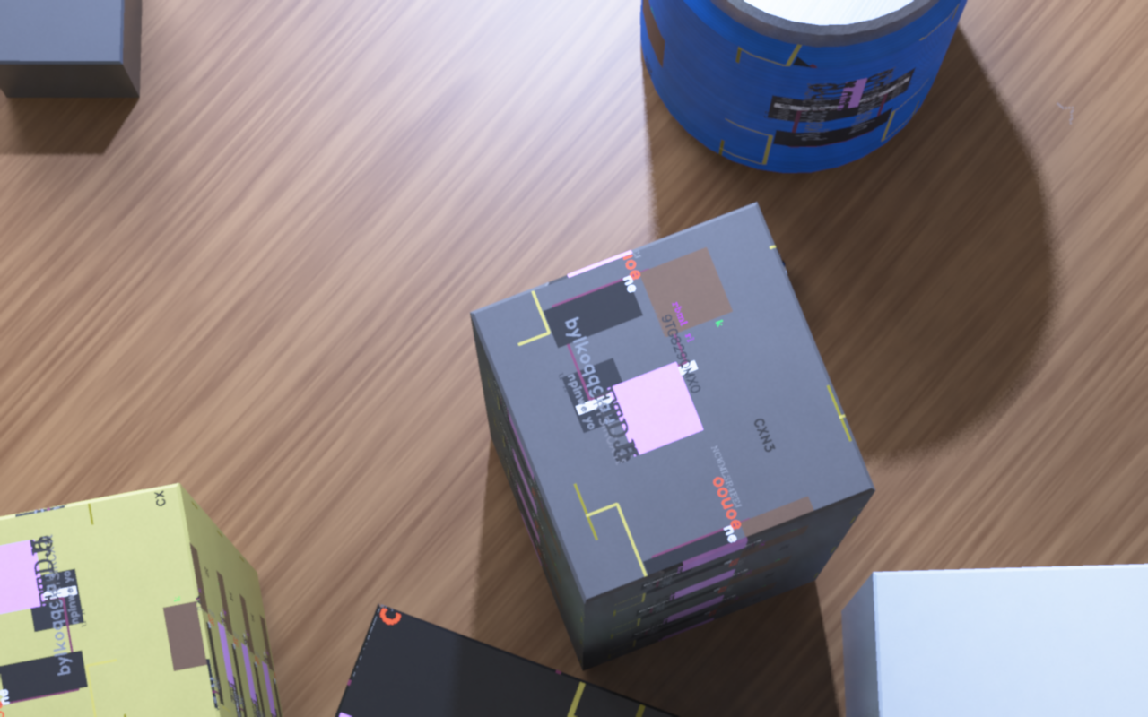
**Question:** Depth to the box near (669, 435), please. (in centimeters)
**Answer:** about 73.4 cm

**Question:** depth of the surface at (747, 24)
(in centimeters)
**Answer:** about 81.0 cm

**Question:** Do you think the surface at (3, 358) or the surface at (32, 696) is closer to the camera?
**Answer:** the surface at (32, 696)

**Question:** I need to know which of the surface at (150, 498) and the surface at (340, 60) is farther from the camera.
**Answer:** the surface at (340, 60)

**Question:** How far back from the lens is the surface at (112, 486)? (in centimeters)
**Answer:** about 92.1 cm

